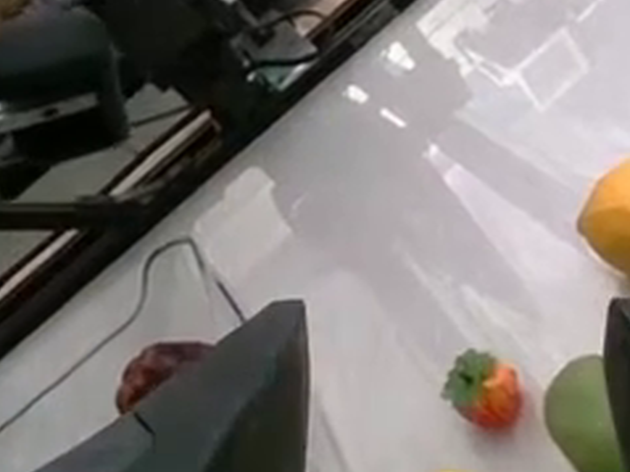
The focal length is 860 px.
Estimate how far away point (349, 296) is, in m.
0.538
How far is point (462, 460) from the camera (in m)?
0.398
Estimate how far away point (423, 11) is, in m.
0.767
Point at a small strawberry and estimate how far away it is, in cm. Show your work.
Pixel: (481, 388)
Opposite edges: (449, 373), (520, 408)
Span in pixels = sqrt((520 - 449)^2 + (408 - 373)^2) = 79 px
Real span ≈ 3.6 cm
Depth = focal length * real span / span in pixels = 860 * 3.6 / 79 = 39.2 cm
